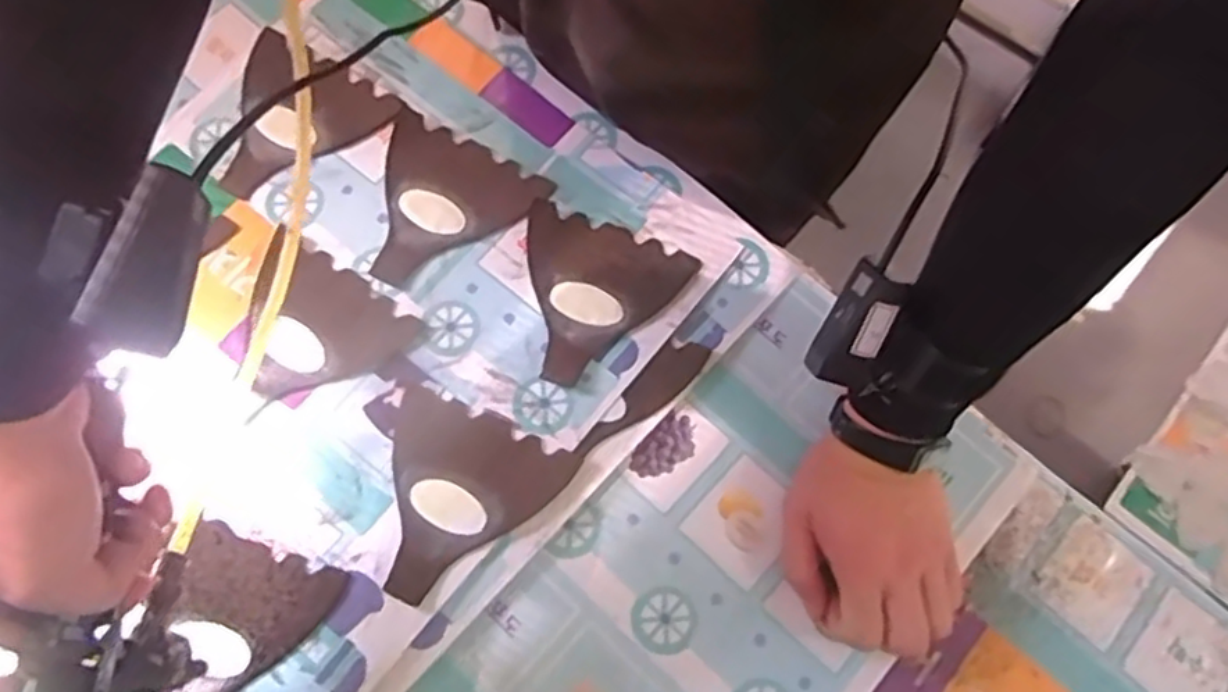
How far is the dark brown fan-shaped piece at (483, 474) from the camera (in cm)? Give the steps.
Opposite edges: (415, 383), (415, 605)
True span ≈ 13.7 cm
Apparent span = 605 - 383 = 222 px
Focal length ≈ 840 px
Depth = focal length × true span / apparent span = 840 × 13.7 / 222 = 51.8 cm
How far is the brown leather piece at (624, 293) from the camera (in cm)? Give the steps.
Opposite edges: (552, 203), (552, 383)
True span ≈ 12.2 cm
Apparent span = 383 - 203 = 180 px
Depth = focal length × true span / apparent span = 840 × 12.2 / 180 = 56.9 cm
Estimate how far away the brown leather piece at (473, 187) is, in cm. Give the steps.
Opposite edges: (396, 117), (551, 195)
True span ≈ 12.0 cm
Apparent span = √((551 - 396)² + (195 - 117)²) = 174 px
Depth = focal length × true span / apparent span = 840 × 12.0 / 174 = 57.9 cm
